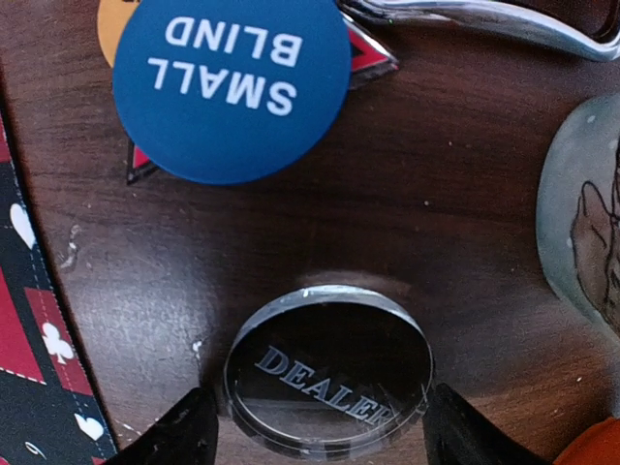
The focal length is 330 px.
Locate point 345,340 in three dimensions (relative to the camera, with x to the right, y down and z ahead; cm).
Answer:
(0.8, 2.8, 8.0)

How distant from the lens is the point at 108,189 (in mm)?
76

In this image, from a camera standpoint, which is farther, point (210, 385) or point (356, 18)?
point (210, 385)

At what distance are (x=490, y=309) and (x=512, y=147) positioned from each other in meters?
0.05

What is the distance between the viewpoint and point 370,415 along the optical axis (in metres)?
0.09

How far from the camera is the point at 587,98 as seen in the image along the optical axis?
2.96 inches

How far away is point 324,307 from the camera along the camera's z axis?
7.8 centimetres

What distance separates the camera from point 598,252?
56 mm

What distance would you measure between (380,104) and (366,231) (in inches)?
1.25

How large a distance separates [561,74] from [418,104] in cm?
5.3

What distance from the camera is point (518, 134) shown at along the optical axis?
3.06 inches

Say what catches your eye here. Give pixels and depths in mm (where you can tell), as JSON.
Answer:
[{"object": "clear DEALER disc", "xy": [329, 372]}, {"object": "red-black triangle", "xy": [368, 53], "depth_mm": 62}, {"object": "mug", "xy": [581, 223], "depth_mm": 62}, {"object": "orange disc", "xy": [114, 23], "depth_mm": 55}, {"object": "blue SMALL BLIND disc", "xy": [231, 87], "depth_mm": 56}]

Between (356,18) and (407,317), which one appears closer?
(356,18)

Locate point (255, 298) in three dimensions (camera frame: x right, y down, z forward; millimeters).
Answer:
(-16, 18, 85)

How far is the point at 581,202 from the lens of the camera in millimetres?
62

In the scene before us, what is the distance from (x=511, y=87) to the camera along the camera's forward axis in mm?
75
